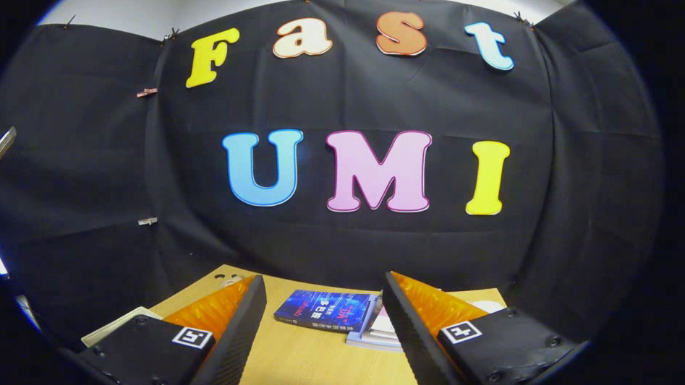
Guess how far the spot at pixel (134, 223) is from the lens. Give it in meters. about 0.803 m
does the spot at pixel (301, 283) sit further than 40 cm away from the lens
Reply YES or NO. YES
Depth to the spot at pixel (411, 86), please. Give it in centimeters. about 72.7 cm
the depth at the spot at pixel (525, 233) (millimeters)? about 733 mm
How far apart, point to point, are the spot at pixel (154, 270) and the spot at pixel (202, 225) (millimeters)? about 408 mm
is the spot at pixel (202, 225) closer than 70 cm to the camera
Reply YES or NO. NO
